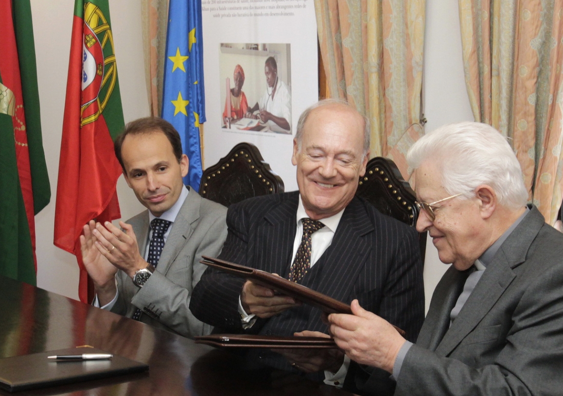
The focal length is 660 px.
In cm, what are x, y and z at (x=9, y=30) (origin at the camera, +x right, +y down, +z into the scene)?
(-164, -101, 399)

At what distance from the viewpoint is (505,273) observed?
1666 mm

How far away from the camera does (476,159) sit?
5.62ft

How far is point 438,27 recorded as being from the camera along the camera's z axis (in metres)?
3.71

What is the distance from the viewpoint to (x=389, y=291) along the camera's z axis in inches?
90.0

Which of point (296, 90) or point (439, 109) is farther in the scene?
point (296, 90)

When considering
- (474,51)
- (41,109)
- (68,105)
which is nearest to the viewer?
(474,51)

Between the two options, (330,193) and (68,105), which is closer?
(330,193)

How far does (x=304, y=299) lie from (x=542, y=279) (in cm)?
56

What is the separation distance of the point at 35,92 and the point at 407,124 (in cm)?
229

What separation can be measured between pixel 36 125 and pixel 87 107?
0.38m

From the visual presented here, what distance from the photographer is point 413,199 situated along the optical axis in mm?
2462

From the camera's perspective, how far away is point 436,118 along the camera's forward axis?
378 centimetres

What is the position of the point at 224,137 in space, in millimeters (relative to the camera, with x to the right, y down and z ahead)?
(-428, -452, 4968)

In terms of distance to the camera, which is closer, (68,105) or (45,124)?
(68,105)

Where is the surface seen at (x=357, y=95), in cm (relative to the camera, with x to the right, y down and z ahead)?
(45, -61, 396)

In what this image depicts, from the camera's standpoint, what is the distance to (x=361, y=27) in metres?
3.92

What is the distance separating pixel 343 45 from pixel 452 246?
2.40 m

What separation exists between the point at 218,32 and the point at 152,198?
2.46m

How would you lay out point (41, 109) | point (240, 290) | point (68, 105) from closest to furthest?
point (240, 290) → point (68, 105) → point (41, 109)

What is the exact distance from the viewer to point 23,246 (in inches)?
160

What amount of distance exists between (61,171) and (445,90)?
2366 mm

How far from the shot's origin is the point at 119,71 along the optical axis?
17.4 ft
